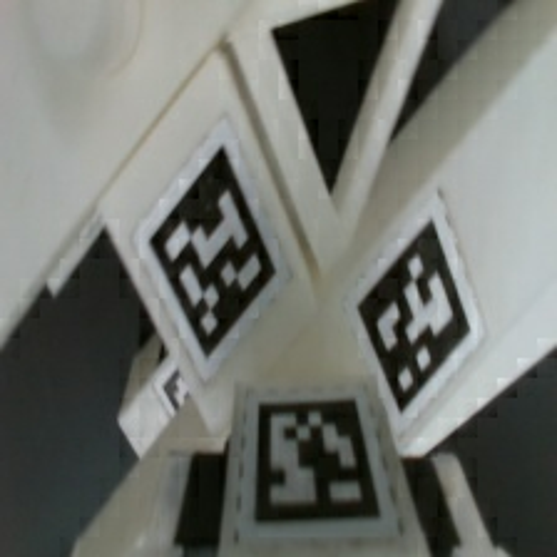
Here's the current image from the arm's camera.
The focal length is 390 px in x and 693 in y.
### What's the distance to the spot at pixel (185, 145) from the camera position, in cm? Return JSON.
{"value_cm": 8.4}

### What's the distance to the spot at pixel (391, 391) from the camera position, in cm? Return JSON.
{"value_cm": 9.7}

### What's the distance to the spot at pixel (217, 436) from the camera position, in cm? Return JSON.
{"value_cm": 9.7}

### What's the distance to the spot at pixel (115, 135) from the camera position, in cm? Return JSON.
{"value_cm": 8.2}

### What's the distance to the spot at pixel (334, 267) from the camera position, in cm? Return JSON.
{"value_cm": 9.7}

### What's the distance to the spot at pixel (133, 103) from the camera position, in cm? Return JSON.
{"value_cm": 8.1}

